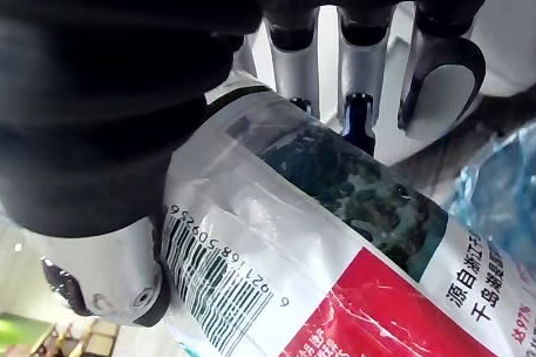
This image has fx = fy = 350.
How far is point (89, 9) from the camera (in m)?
0.038
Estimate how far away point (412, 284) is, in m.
0.067
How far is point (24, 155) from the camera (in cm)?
4.7
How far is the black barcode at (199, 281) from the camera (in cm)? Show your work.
True span ≈ 2.5 cm
Edges: (163, 249), (249, 326)
Span in the image = √((249 − 163)² + (326 − 249)²) = 115 px
Depth = focal length × true span / span in the image = 350 × 2.5 / 115 = 7.6 cm
